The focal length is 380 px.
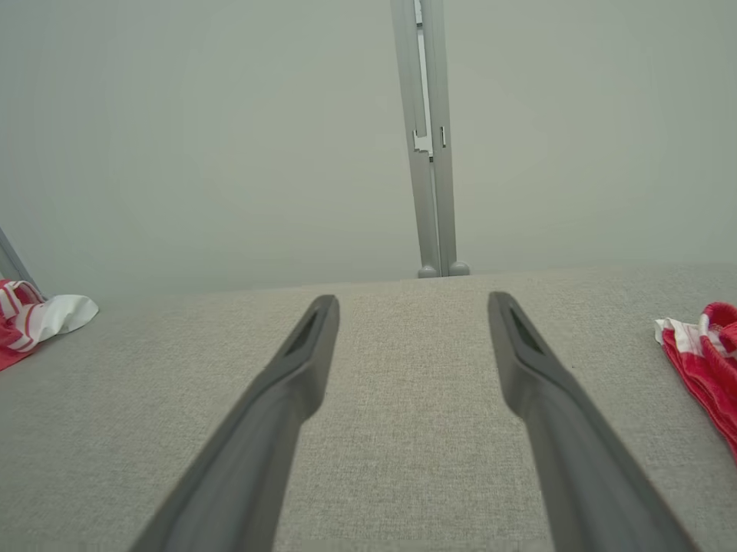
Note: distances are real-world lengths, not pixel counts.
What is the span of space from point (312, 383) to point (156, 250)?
89.9 cm

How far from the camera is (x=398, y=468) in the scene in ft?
0.755

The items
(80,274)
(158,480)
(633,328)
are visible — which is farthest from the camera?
(80,274)

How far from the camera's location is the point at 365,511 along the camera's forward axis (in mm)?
212

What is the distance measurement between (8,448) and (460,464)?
1.148ft

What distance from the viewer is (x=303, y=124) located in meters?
0.683

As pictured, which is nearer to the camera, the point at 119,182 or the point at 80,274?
the point at 119,182

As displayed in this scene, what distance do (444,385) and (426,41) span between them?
55.5cm

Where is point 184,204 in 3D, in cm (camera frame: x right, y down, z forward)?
(-37.3, -14.6, 79.8)

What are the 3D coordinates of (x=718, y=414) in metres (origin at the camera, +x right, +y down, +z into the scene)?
(0.218, 0.087, 0.215)

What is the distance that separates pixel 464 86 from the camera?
614 millimetres

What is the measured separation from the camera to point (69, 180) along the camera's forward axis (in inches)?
32.17

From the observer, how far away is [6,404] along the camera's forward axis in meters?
0.362

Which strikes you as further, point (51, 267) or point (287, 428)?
point (51, 267)

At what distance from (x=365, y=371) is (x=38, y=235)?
968 millimetres

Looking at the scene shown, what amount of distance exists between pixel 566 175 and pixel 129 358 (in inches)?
27.25

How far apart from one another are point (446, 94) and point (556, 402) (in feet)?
2.130

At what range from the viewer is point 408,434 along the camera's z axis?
251 millimetres

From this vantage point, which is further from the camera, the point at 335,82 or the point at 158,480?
the point at 335,82

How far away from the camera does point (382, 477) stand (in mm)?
228

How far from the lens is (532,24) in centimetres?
55.7

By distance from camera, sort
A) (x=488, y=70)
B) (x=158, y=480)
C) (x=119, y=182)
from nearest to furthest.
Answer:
1. (x=158, y=480)
2. (x=488, y=70)
3. (x=119, y=182)

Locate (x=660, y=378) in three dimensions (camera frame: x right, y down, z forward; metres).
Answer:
(0.212, 0.075, 0.256)
